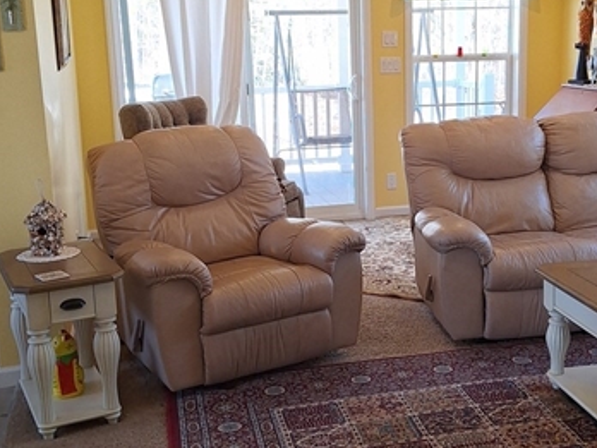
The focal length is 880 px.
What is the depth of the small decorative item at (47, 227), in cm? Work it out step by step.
Opposite edges: (44, 198), (44, 257)
Actual size ≈ 24.6 cm
Apparent size = 257 - 198 = 59 px
Distance = focal length * actual size / apparent size = 880 * 24.6 / 59 = 366.9 cm
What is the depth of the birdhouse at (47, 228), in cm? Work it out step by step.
Opposite edges: (43, 198), (43, 258)
Actual size ≈ 25.2 cm
Apparent size = 258 - 198 = 60 px
Distance = focal length * actual size / apparent size = 880 * 25.2 / 60 = 369.6 cm
